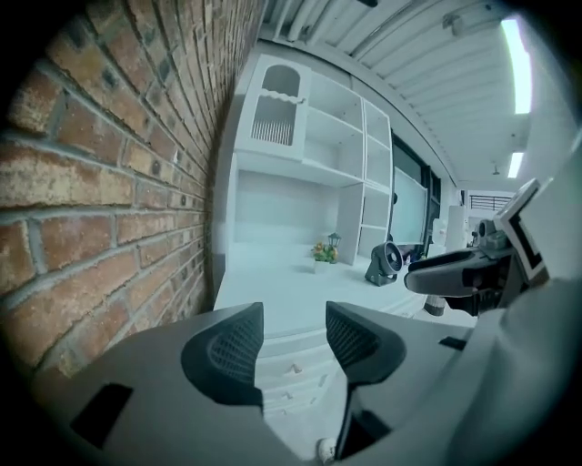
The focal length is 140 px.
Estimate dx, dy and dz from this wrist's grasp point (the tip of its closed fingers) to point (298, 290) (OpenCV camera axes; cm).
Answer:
(1.1, 14.1, 35.1)

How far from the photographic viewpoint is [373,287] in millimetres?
511

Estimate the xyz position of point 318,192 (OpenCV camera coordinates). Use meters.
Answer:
(0.190, -0.319, 0.991)

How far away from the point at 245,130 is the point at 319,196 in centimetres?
67.2

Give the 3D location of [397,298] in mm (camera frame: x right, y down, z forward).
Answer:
(397, 242, 422)

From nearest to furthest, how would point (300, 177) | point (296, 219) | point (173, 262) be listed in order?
point (173, 262), point (300, 177), point (296, 219)

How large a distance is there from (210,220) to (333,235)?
2.413 ft

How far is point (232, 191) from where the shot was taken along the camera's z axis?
56.1 centimetres

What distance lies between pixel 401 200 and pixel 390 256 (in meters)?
2.244

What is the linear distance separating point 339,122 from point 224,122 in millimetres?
688

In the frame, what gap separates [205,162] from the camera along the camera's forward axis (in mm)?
509

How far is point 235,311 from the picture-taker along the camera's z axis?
0.075m

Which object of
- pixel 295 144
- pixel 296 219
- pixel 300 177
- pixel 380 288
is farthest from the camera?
pixel 296 219

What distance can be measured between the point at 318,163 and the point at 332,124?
276 mm

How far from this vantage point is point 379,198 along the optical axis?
905 mm

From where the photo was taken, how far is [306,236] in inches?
39.46

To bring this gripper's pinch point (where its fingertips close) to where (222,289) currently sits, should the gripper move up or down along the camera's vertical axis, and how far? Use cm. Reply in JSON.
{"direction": "down", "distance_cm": 12.5}

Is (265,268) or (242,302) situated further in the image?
(265,268)

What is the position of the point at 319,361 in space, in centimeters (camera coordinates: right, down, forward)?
(8.5, 40.6, 34.5)

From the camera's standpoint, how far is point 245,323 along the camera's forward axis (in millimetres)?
73

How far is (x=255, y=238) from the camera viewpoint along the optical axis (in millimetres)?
879

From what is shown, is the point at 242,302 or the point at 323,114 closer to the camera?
the point at 242,302

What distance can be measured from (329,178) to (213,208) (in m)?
0.728

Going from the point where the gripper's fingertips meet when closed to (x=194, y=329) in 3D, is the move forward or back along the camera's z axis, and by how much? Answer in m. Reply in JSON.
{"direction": "back", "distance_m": 0.060}

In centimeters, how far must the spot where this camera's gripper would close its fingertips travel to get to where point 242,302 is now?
32.0

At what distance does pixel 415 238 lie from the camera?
2.441 meters
